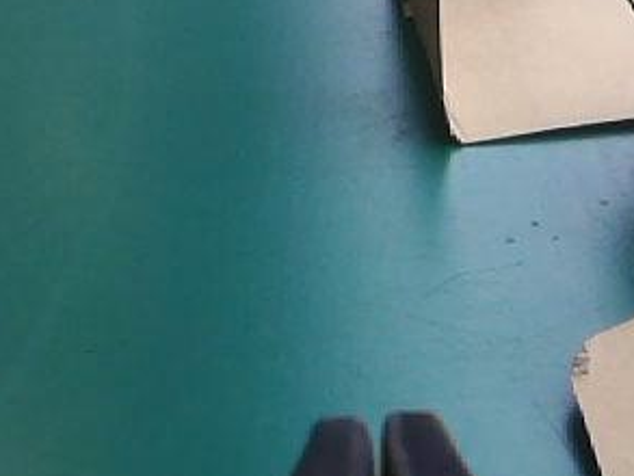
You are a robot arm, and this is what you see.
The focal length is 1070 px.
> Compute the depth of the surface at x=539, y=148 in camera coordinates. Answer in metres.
~0.433 metres
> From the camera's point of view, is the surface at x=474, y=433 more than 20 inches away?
no
